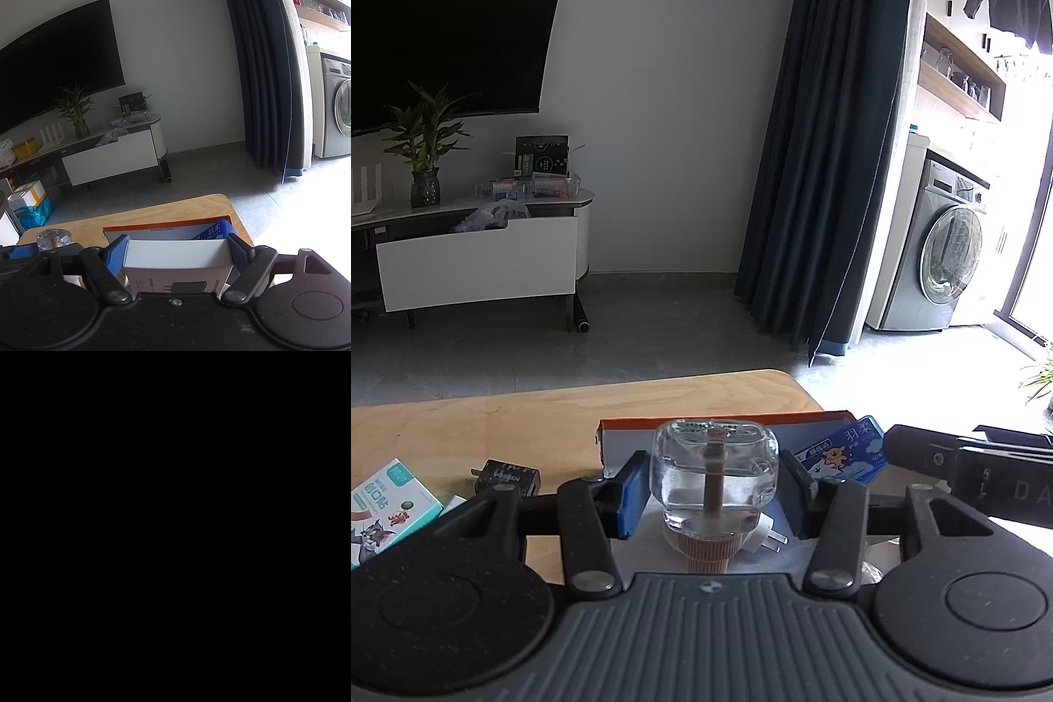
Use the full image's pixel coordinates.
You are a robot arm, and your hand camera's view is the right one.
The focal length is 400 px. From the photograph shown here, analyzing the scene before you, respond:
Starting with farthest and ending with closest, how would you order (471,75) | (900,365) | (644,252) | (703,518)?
(644,252) > (900,365) > (471,75) > (703,518)

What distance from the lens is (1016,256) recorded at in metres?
2.016

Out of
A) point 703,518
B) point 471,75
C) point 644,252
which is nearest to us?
point 703,518

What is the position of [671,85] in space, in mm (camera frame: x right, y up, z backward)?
(-122, 1011, -1291)

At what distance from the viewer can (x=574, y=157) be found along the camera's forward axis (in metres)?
1.319

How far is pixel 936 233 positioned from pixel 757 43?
3.611 feet

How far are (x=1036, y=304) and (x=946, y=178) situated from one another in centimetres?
135.7

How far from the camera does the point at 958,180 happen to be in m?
1.427

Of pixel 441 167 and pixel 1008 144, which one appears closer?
pixel 441 167

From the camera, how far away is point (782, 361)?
4.379 feet

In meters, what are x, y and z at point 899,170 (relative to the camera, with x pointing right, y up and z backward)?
(0.680, 0.640, -1.183)

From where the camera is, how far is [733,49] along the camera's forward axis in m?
1.266

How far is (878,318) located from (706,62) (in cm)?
130.5

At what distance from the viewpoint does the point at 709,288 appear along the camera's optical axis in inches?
70.55

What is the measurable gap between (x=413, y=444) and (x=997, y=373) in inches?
84.35

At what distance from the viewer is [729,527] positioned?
113 millimetres

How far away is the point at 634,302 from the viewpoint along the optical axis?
1.579 metres

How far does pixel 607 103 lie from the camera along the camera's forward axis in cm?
125.1

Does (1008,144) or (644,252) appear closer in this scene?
(644,252)

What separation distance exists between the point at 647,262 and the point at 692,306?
28.2 centimetres

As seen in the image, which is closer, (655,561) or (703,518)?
(703,518)

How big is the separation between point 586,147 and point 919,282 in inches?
59.06

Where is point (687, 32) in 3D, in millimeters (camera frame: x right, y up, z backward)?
(-71, 1217, -1186)
